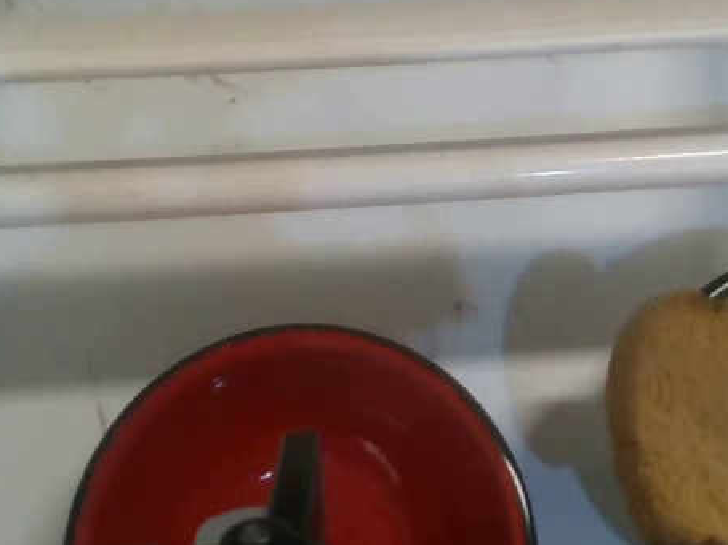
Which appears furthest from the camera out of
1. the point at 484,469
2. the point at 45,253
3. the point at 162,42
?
the point at 45,253

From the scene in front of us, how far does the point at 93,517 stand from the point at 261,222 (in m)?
0.15

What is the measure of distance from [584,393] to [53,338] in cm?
22.3

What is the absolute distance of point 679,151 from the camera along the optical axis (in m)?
0.31

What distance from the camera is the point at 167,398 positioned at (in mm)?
348

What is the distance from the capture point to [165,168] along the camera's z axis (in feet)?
0.97

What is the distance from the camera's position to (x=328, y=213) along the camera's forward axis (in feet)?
1.42

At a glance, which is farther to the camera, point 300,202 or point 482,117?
point 482,117

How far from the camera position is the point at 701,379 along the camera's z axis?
32.9 cm

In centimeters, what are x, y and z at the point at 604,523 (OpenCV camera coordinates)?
(9.4, 9.8, 38.1)

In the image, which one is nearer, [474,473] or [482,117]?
[474,473]

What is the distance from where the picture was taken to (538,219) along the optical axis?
1.427ft

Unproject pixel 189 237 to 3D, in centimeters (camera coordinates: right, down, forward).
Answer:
(-7.7, -1.6, 42.5)

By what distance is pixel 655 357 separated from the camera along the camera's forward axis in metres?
0.33

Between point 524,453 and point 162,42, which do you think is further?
point 524,453

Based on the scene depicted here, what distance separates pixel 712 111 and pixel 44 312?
31.7 centimetres

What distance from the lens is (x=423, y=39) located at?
0.893 ft

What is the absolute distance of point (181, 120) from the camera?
44.7 centimetres

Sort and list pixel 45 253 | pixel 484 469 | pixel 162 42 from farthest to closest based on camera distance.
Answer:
pixel 45 253
pixel 484 469
pixel 162 42

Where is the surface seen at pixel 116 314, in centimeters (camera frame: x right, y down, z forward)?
(-10.5, 1.8, 41.0)

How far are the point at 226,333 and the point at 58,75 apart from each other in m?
0.16

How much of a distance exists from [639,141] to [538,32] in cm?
5.9

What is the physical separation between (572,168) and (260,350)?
0.428 ft
